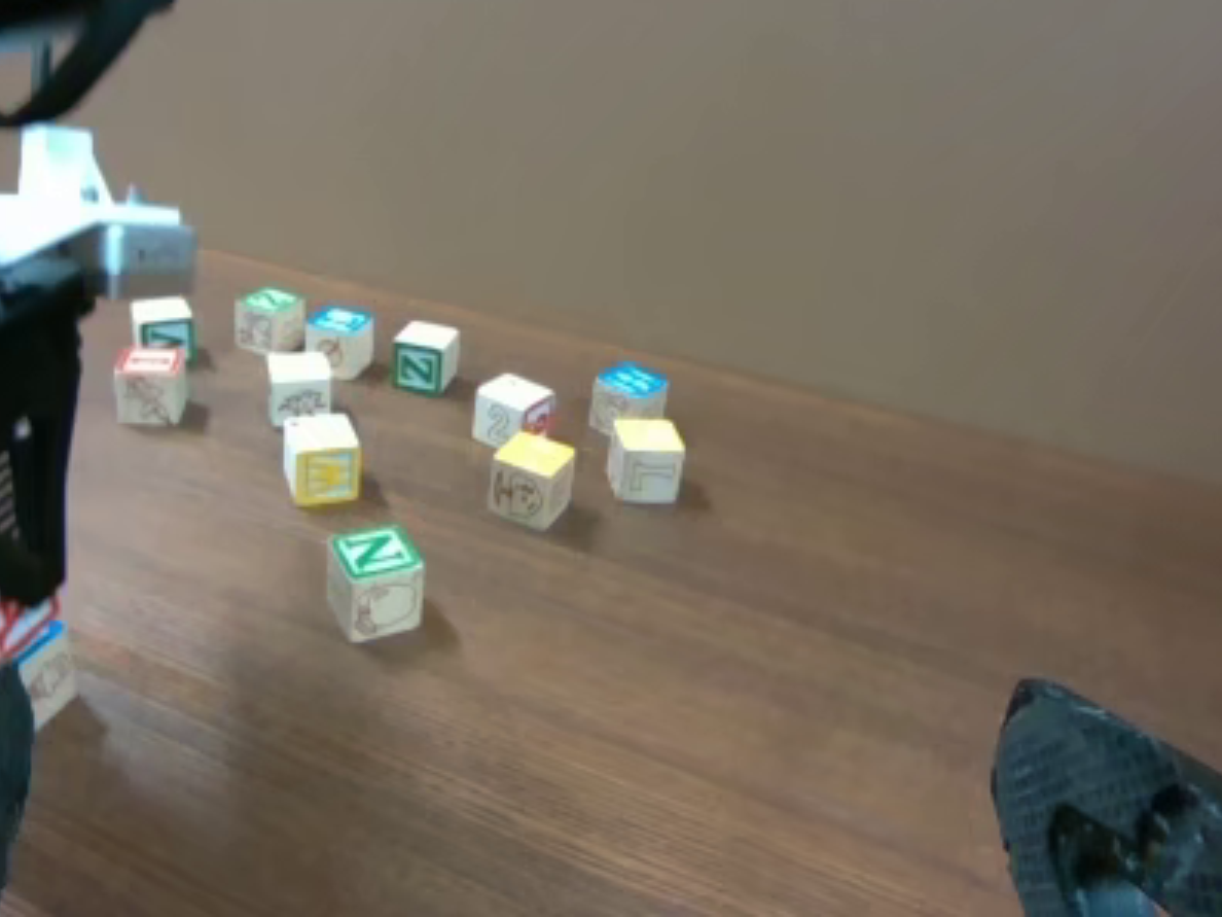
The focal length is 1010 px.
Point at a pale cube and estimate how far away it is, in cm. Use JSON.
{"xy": [643, 458], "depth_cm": 47.7}
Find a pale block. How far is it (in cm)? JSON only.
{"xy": [378, 572], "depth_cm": 37.1}
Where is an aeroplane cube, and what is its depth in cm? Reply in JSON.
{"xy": [535, 458], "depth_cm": 45.9}
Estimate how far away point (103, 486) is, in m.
0.458
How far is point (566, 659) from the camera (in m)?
0.380
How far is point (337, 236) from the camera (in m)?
0.717
